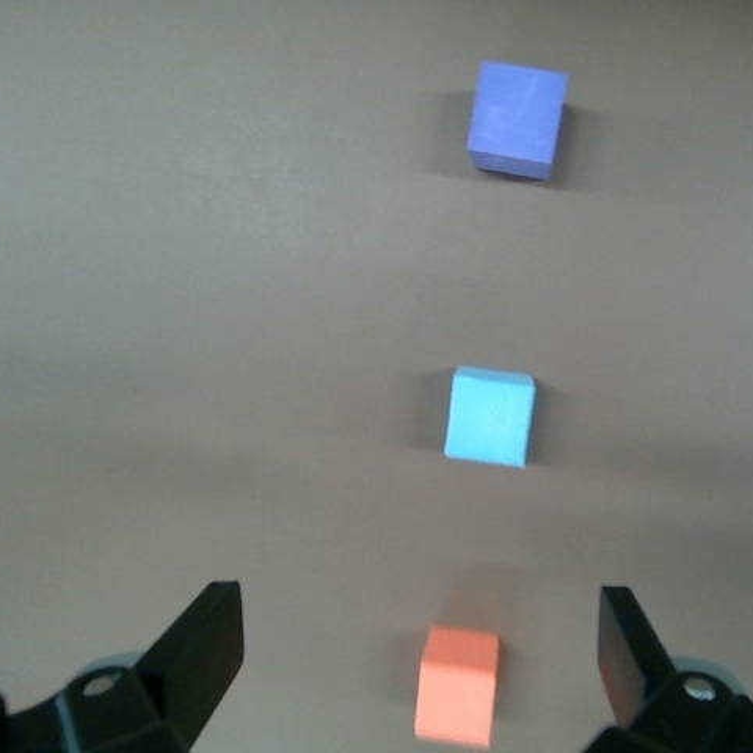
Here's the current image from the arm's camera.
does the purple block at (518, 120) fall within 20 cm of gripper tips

Nope.

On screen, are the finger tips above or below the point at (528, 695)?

Above.

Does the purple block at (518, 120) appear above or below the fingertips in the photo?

Above.

